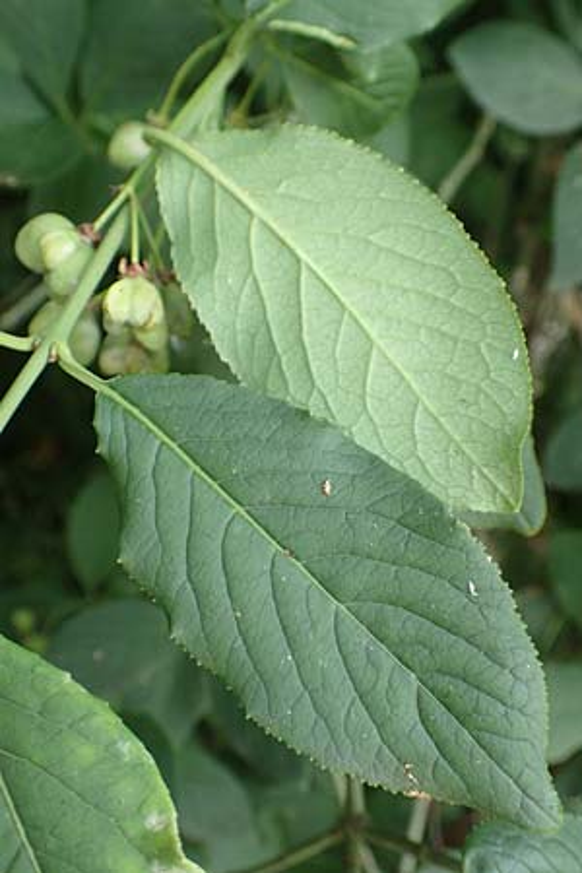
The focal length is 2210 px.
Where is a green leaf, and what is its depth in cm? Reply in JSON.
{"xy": [328, 594], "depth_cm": 31.1}
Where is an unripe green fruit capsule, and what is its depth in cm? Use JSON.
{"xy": [35, 235], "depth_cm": 34.9}
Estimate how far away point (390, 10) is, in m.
0.37
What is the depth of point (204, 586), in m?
0.32
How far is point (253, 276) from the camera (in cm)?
33.6
